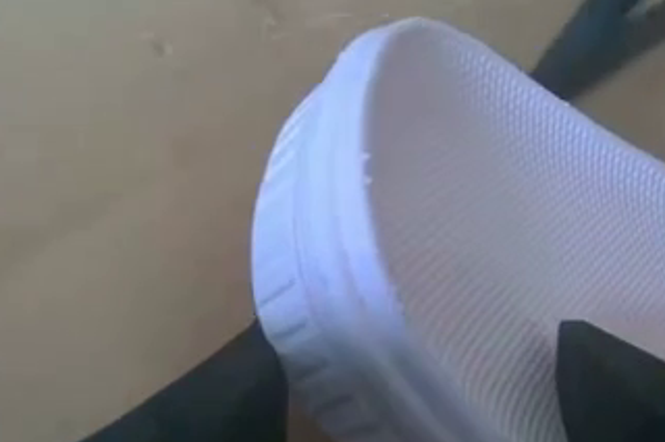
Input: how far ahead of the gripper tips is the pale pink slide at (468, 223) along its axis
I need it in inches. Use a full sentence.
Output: Depth-wise, along the approach, the pale pink slide at (468, 223) lies in front of the fingers by 0.7 inches.
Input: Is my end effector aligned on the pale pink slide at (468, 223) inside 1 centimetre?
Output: No
